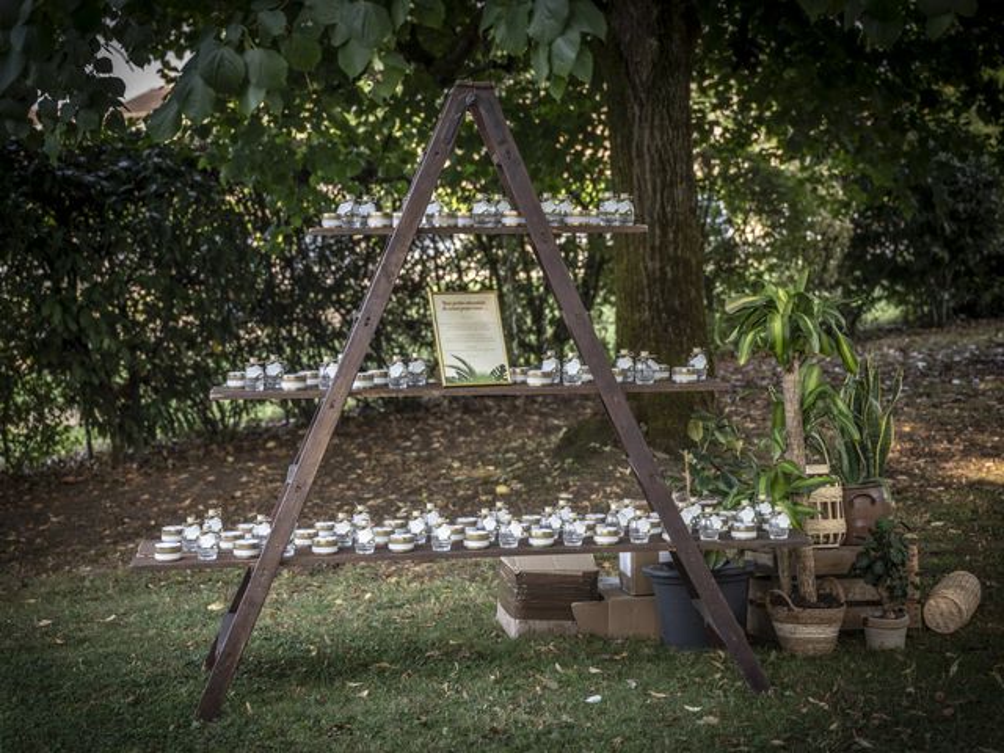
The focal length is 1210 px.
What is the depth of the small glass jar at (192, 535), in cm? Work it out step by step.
Edge pixels: (193, 514), (190, 552)
Physical size ≈ 14.1 cm
Size in pixels = √((193 - 190)² + (552 - 514)²) = 38 px
Depth = focal length · physical size / size in pixels = 1210 · 14.1 / 38 = 449.0 cm
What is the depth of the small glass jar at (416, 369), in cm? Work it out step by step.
Edge pixels: (417, 356), (417, 386)
Physical size ≈ 11.3 cm
Size in pixels = 386 - 356 = 30 px
Depth = focal length · physical size / size in pixels = 1210 · 11.3 / 30 = 455.8 cm
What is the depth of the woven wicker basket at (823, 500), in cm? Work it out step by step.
Edge pixels: (825, 463), (825, 547)
Physical size ≈ 35.4 cm
Size in pixels = 547 - 463 = 84 px
Depth = focal length · physical size / size in pixels = 1210 · 35.4 / 84 = 509.9 cm
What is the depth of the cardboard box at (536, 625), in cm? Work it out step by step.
Edge pixels: (495, 613), (577, 633)
Physical size ≈ 36.7 cm
Size in pixels = √((577 - 495)² + (633 - 613)²) = 84 px
Depth = focal length · physical size / size in pixels = 1210 · 36.7 / 84 = 528.7 cm
